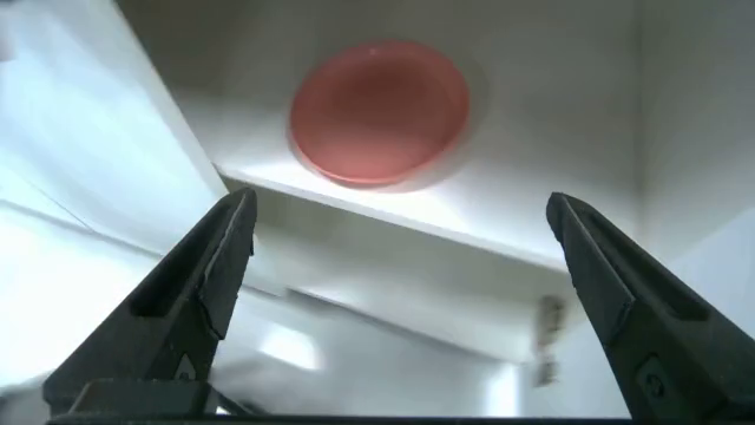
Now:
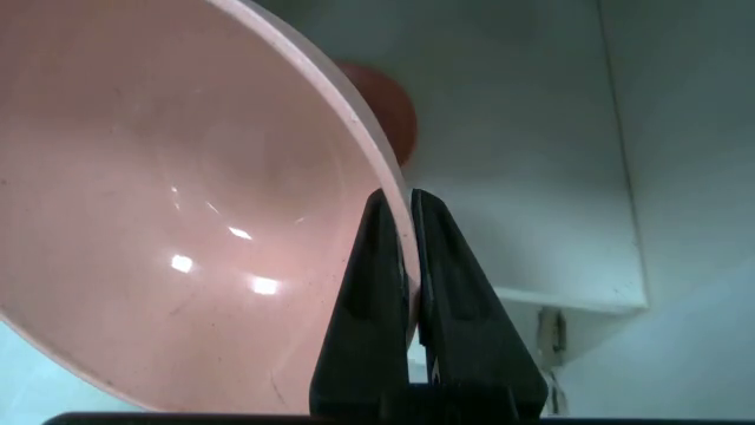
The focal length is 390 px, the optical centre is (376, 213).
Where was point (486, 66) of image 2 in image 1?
[534, 76]
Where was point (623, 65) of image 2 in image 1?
[650, 91]
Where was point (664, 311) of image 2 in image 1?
hidden
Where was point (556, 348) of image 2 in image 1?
[552, 328]
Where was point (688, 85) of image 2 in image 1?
[698, 108]
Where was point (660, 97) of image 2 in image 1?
[675, 116]
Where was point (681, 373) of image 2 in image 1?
hidden
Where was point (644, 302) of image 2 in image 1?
hidden
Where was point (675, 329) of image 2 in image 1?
hidden
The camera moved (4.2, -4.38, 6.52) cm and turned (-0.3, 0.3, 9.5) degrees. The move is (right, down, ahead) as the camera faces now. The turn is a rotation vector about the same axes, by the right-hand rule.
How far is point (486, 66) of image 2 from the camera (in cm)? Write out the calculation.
Match in image 1: (534, 76)
Lens distortion: small
Corrected for the turn = (534, 76) rotated by (0.3, -0.3, -9.5) degrees = (507, 50)
Disparity in x = 507 - 486 = 21 px
Pixels from centre = 507 - 376 = 131 px
Depth = (focal length · move right - pixels from centre · move ahead) / disparity = (390 · 4.2 - 131 · 6.52) / 21 = (1638 - 854.12) / 21 = 783.88 / 21 = 37.3 cm
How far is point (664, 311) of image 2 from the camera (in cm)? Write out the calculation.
Match in image 1: hidden, so can't triangulate
Estimated depth ≈ 21.6 cm
